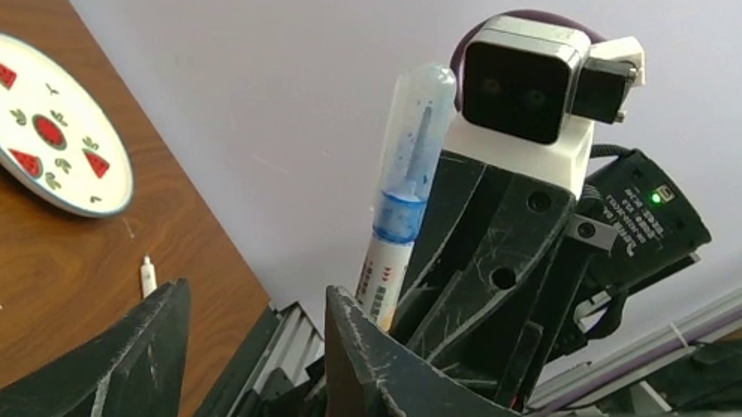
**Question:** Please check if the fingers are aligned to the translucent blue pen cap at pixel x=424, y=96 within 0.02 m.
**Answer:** No.

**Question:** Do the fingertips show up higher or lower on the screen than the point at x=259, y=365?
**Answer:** Higher.

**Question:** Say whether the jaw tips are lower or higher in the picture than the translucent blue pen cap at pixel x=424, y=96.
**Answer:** Lower.

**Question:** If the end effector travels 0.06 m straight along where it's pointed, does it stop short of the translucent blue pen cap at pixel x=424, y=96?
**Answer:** No.

